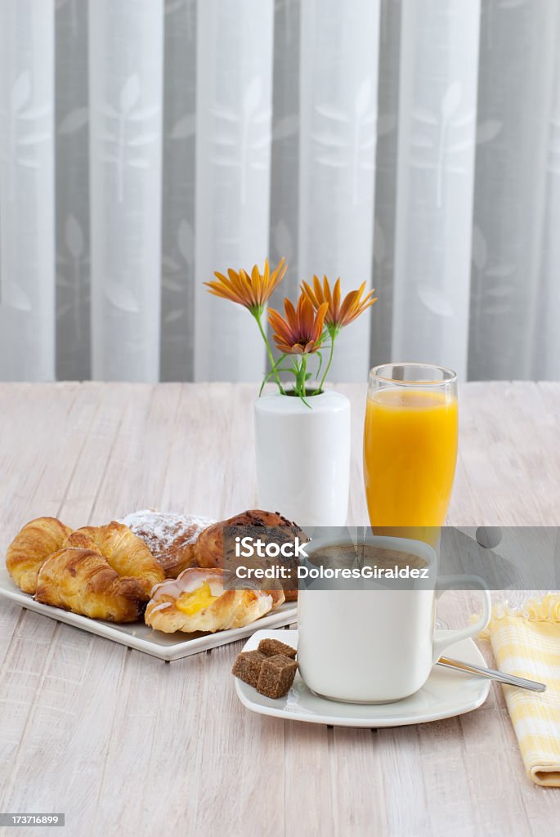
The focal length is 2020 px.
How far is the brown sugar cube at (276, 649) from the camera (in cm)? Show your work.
Opposite edges: (257, 648), (296, 652)
True size across the line of sight ≈ 2.4 cm
Size in pixels = √((296 - 257)² + (652 - 648)²) = 39 px
Depth = focal length · true size / size in pixels = 2020 · 2.4 / 39 = 124.3 cm
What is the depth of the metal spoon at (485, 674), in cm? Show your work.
Opposite edges: (438, 660), (545, 690)
True size across the line of sight ≈ 6.7 cm
Size in pixels = √((545 - 438)² + (690 - 660)²) = 111 px
Depth = focal length · true size / size in pixels = 2020 · 6.7 / 111 = 121.9 cm
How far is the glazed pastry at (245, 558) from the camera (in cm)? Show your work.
Opposite edges: (195, 541), (306, 541)
True size across the line of sight ≈ 7.4 cm
Size in pixels = 306 - 195 = 111 px
Depth = focal length · true size / size in pixels = 2020 · 7.4 / 111 = 134.7 cm
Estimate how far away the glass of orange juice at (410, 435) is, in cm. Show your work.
Opposite edges: (410, 362), (410, 526)
True size across the line of sight ≈ 11.8 cm
Size in pixels = 526 - 362 = 164 px
Depth = focal length · true size / size in pixels = 2020 · 11.8 / 164 = 145.3 cm
